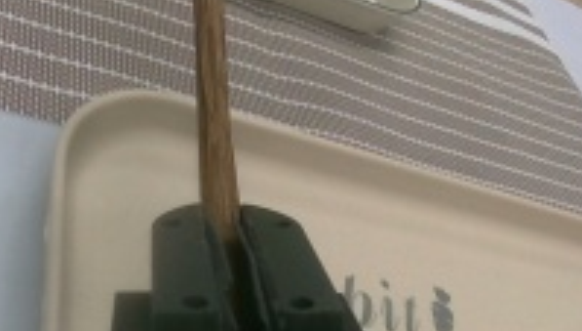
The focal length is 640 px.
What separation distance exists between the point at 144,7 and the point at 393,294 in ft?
0.415

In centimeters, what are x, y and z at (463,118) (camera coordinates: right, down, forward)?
(7.3, -2.0, 30.3)

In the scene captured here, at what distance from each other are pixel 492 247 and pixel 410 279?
5.1 cm

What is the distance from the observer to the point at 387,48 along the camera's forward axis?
30.6cm

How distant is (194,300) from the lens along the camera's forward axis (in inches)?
3.07

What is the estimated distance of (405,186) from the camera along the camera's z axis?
8.92 inches

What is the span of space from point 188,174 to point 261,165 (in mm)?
29

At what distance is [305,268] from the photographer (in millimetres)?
88

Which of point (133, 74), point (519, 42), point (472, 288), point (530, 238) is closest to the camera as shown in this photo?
point (133, 74)

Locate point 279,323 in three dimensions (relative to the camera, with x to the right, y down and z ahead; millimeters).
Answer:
(-2, 19, 76)

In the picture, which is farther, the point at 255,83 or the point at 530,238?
the point at 530,238

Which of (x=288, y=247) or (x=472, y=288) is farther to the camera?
(x=472, y=288)

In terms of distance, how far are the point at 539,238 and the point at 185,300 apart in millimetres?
215

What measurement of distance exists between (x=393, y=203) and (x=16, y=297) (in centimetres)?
13.5

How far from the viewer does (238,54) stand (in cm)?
23.6

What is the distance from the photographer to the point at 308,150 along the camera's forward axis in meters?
0.203

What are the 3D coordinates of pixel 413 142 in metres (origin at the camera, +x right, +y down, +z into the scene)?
(0.046, -0.009, 0.266)

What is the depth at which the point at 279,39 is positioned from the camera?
0.258 metres

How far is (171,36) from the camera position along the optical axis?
22.0 cm

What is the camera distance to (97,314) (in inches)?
5.25

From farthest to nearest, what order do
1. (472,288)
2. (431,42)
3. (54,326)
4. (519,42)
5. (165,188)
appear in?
1. (519,42)
2. (431,42)
3. (472,288)
4. (165,188)
5. (54,326)

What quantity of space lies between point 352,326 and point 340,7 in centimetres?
21.8

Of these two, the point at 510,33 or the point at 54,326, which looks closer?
the point at 54,326
